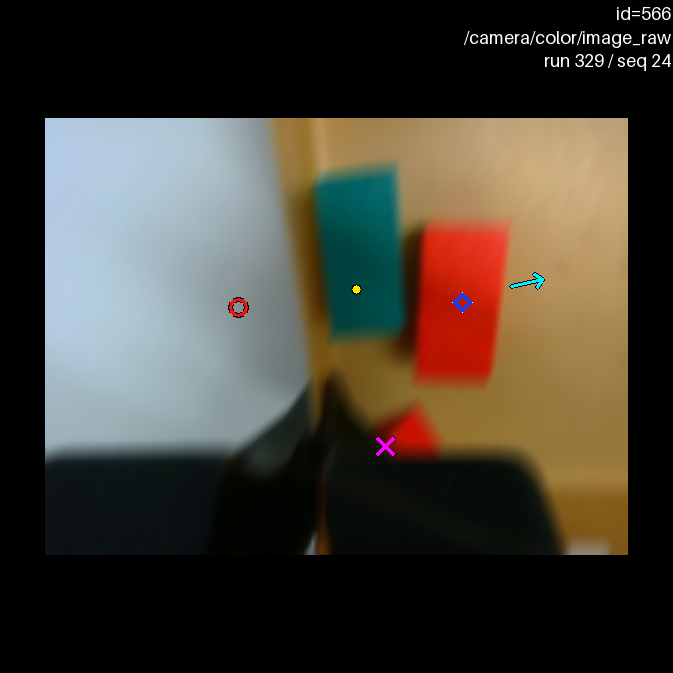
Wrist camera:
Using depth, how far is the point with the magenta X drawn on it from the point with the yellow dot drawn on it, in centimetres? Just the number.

6.0

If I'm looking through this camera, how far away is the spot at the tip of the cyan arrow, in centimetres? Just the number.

14.2

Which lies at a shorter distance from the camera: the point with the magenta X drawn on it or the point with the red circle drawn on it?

point with the magenta X drawn on it

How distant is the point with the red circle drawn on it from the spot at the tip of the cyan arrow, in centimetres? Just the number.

12.6

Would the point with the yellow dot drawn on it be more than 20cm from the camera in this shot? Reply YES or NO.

NO.

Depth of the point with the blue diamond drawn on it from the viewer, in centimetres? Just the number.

12.9

